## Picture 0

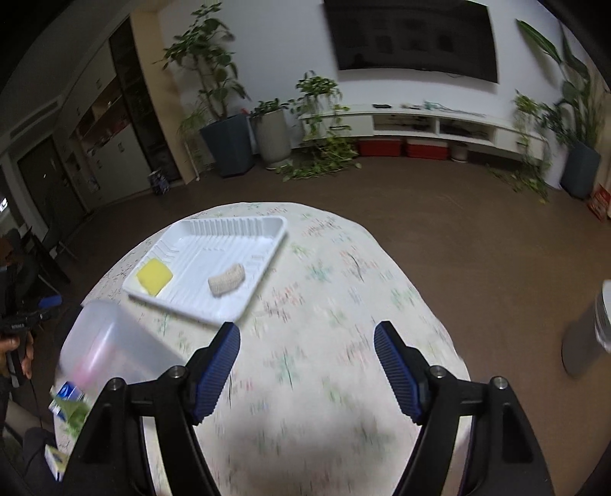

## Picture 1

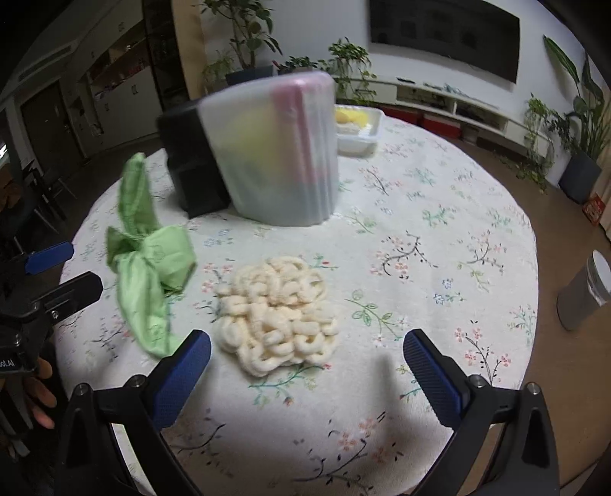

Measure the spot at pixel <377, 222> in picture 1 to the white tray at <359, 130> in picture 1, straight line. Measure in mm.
215 mm.

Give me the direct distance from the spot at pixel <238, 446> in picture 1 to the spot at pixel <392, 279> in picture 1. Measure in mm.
154 mm.

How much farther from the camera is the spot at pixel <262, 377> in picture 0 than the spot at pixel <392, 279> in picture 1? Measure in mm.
53 mm.

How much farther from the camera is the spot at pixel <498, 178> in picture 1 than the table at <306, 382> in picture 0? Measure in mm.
918 mm.

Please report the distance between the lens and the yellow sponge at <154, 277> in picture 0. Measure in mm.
335 mm.

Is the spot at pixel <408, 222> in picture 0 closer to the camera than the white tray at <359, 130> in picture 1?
No.

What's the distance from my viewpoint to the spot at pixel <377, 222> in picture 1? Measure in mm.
206 mm.

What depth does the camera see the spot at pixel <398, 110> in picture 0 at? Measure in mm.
1300 mm.

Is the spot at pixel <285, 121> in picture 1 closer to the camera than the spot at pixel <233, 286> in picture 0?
Yes.

